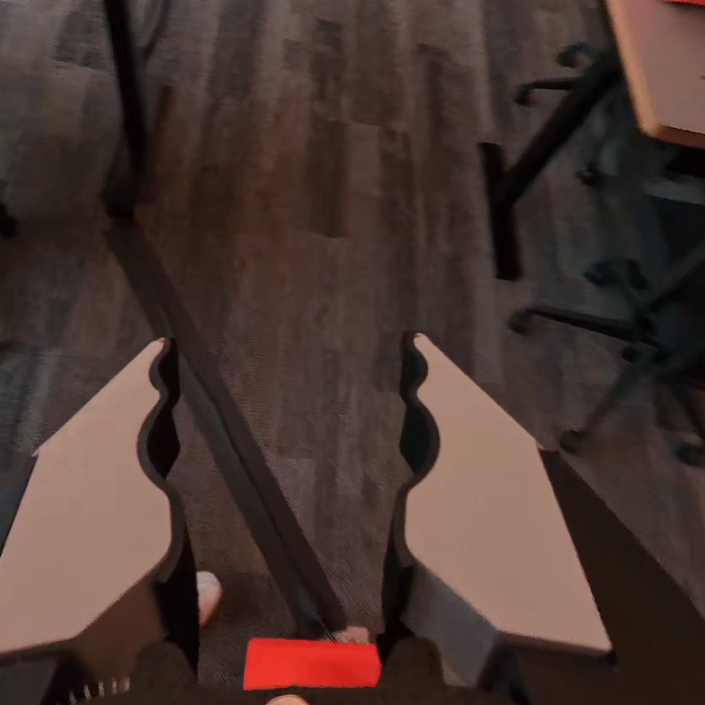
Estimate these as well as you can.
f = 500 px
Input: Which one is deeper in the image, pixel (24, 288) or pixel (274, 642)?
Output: pixel (24, 288)
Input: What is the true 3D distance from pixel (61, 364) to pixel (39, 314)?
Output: approximately 16 cm
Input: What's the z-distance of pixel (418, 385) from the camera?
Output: approximately 11 cm
